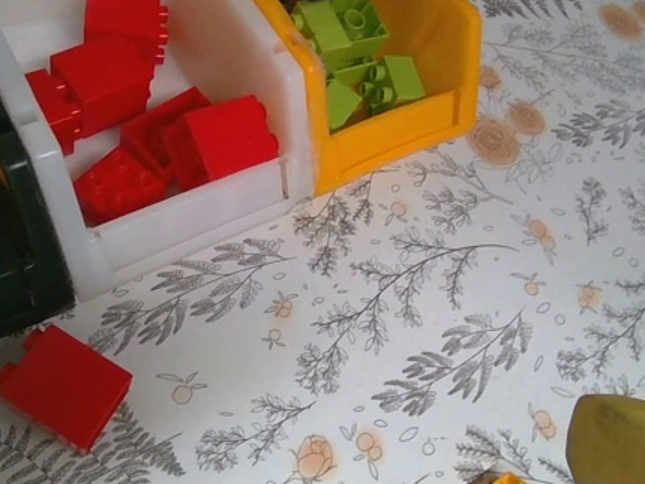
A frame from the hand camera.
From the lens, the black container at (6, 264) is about 20.8 centimeters away.
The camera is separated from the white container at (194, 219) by 24.8 centimeters.
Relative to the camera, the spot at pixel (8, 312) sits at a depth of 21.1 centimeters.
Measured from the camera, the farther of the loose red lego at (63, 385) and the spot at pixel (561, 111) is the spot at pixel (561, 111).
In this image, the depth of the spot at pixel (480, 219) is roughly 35.9 centimeters.
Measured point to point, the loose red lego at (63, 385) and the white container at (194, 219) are 8.4 centimeters apart.
